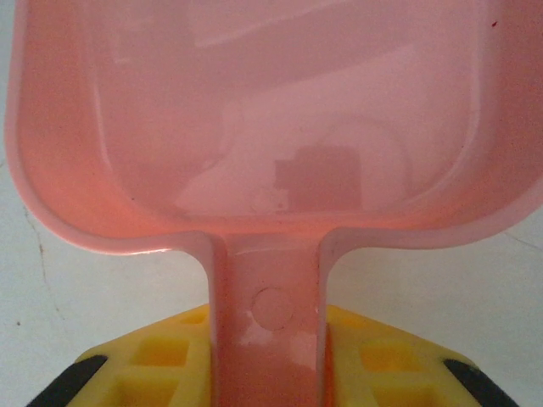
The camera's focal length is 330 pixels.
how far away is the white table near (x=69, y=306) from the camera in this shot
Approximately 12.2 cm.
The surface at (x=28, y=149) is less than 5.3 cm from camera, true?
no
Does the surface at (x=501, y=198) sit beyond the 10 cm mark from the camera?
no
